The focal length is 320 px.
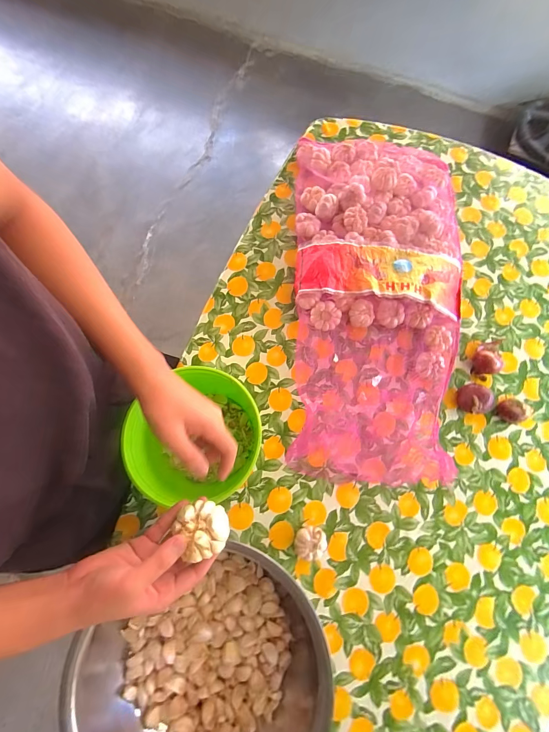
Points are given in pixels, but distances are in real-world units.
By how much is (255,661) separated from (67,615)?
1.208ft

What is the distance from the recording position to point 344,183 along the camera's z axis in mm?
738

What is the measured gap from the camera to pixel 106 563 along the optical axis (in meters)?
0.358

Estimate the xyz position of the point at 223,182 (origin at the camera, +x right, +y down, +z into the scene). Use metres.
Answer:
(-0.255, -0.924, 1.627)

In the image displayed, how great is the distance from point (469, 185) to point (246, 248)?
22.58 inches

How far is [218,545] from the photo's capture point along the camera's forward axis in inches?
14.72

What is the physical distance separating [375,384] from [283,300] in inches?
10.63

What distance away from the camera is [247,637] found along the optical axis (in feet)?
1.733

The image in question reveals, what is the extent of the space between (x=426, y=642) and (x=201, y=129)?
2092 mm

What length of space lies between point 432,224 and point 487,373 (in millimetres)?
338

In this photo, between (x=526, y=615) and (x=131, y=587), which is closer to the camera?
(x=131, y=587)

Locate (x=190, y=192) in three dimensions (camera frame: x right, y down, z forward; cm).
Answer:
(-42.7, -88.5, 165.0)

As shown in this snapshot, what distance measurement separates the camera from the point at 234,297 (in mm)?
724

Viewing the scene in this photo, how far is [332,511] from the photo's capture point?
62.2 cm

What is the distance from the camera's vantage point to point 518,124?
1.647 m

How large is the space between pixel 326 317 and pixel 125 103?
5.803 ft

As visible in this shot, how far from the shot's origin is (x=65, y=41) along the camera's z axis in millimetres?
1636

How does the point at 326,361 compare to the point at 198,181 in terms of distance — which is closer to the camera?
the point at 326,361

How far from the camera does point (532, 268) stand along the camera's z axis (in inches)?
29.85

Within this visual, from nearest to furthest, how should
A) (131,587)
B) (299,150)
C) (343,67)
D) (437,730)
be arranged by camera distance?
(131,587) < (437,730) < (299,150) < (343,67)

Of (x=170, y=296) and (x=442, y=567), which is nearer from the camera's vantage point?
(x=442, y=567)

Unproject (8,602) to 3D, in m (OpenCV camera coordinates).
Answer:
(-0.255, 0.227, 0.310)

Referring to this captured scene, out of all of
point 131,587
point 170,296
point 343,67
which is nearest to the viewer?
point 131,587
